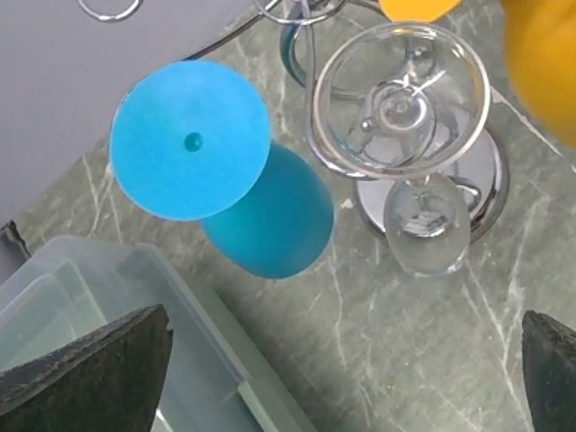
What's the distance from my viewpoint to point (554, 397) (m)? Round it. Leave out the unit. 0.12
What depth would a depth sensor at the camera report for point (41, 29) (m)? Round it. Leave out the unit. 0.65
If I'm looking through this camera, how far away is point (512, 275) (m)? Round it. Leave out the unit. 0.54
Q: distance between point (554, 397) and point (512, 275) (m)? Round it. Leave out the unit. 0.45
Work out whether point (481, 358) or point (471, 54) is the more distant one. point (481, 358)
How far is point (175, 396) from where the picture was taken (m)? Round it. Leave out the unit. 0.43
What's the z-distance of point (257, 136) from the camera (m)? Round it. Leave out the unit. 0.29
